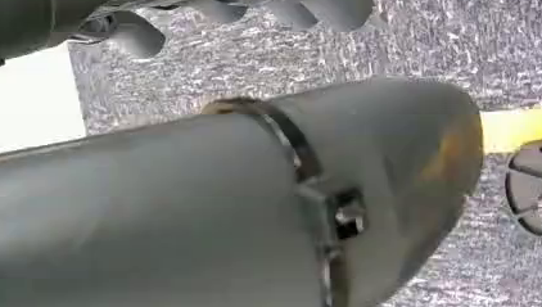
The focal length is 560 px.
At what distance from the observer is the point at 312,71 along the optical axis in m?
0.712

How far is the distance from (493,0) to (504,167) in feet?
0.550

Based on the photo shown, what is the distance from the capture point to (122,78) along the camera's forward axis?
37.76 inches

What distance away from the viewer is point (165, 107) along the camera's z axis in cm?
90.6

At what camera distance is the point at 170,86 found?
0.886 metres

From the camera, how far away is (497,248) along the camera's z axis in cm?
61.9

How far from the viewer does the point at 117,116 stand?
992 mm

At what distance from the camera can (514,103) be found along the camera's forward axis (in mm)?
570

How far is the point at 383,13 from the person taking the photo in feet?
2.098

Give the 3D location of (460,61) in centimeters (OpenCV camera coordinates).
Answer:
(19.3, -9.5, 59.5)

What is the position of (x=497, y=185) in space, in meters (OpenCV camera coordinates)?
(0.235, 0.034, 0.605)

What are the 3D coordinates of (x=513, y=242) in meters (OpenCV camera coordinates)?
(0.252, 0.093, 0.608)

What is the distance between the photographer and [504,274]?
2.036 ft
